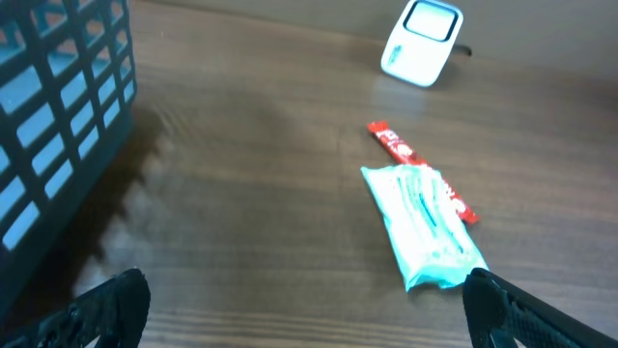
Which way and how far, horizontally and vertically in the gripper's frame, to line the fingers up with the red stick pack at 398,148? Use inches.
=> Right 3.9 inches, down 2.2 inches
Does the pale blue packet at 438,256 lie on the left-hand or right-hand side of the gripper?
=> Right
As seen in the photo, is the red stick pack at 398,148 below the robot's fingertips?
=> No
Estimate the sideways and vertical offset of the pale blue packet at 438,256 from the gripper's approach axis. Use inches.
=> Right 4.0 inches, down 3.7 inches
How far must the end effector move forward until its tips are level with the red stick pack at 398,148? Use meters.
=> About 0.260 meters
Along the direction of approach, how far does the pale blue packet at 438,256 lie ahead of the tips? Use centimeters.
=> About 12.2 centimeters
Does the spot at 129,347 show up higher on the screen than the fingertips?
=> No
